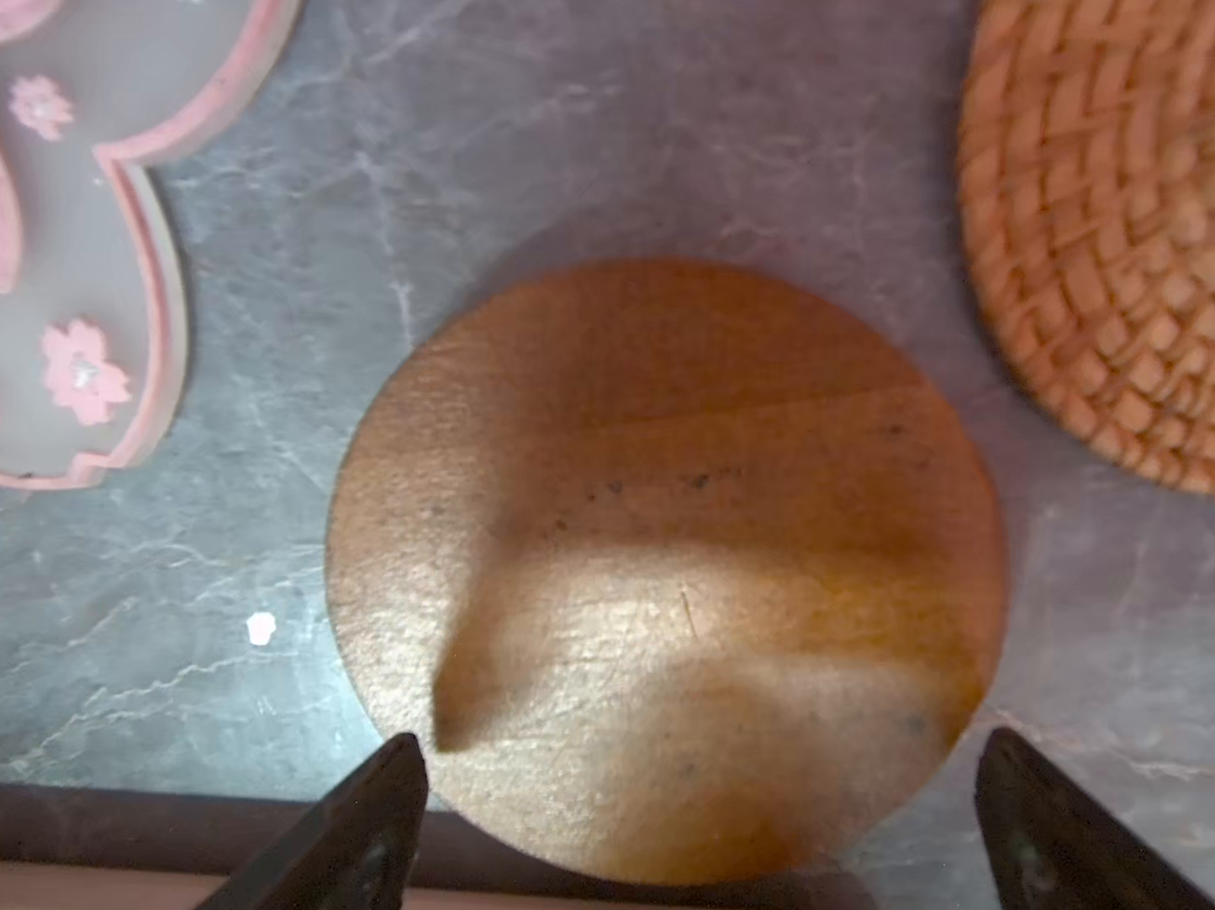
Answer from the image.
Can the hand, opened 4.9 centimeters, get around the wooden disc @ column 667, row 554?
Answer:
Nope
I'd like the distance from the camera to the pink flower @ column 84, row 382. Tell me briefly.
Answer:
9.1 centimeters.
